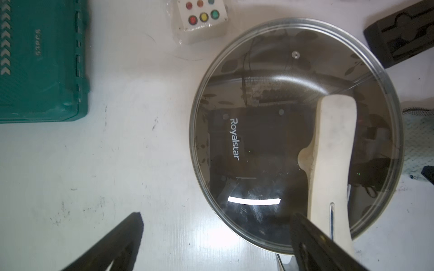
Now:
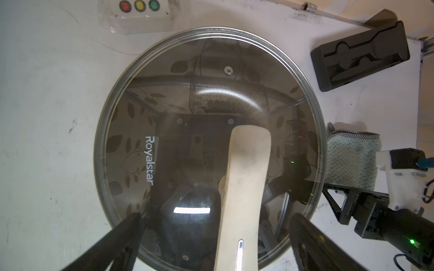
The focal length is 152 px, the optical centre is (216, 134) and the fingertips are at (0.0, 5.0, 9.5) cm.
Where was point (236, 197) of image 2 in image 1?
[326, 161]
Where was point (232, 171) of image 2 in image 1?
[321, 136]
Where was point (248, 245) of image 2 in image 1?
[339, 208]
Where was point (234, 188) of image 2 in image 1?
[324, 152]
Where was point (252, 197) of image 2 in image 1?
[342, 161]
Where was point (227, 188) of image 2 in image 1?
[316, 153]
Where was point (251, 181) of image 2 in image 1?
[341, 145]
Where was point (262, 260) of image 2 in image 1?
[351, 232]
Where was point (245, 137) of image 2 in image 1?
[333, 105]
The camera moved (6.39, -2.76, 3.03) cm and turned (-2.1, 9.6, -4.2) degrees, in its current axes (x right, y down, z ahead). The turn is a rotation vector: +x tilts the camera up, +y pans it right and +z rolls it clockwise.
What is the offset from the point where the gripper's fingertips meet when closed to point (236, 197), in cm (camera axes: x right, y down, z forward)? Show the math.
Same point in image 1: (326, 161)
Lens distortion: small
Corrected for the turn = (326, 161) rotated by (2.1, -9.6, 4.2) degrees = (289, 159)
Shift in x = 289 − 236 = 53 px
Pixels from centre = 289 − 216 = 73 px
Depth = (focal length × move right − pixels from centre × move ahead) / shift = (152 × 6.39 − 73 × 3.03) / 53 = (971.28 − 221.19) / 53 = 750.09 / 53 = 14.2 cm
Right of the camera ≈ 1.9 cm
Down from the camera ≈ 5.5 cm
Offset = (right, down, depth) − fingertips = (1.9, 5.5, 14.2) − (0.0, 5.0, 9.5) = (1.9, 0.5, 4.7) cm
Between the fingers? no
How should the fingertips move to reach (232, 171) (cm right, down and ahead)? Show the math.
Same point in image 1: (321, 136)
Lens distortion: small
Corrected for the turn = (321, 136) rotated by (2.1, -9.6, 4.2) degrees = (287, 137)
Shift in x = 287 − 232 = 55 px
Pixels from centre = 287 − 216 = 71 px
Depth = (focal length × move right − pixels from centre × move ahead) / shift = (152 × 6.39 − 71 × 3.03) / 55 = (971.28 − 215.13) / 55 = 756.15 / 55 = 13.7 cm
Right of the camera ≈ 1.4 cm
Down from the camera ≈ 3.1 cm
Offset = (right, down, depth) − fingertips = (1.4, 3.1, 13.7) − (0.0, 5.0, 9.5) = (1.4, -1.9, 4.2) cm
Between the fingers? no
